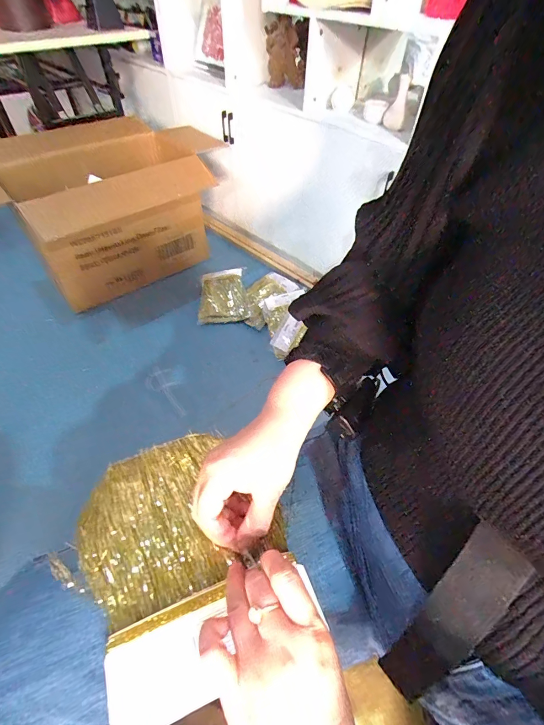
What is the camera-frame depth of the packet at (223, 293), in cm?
139.1
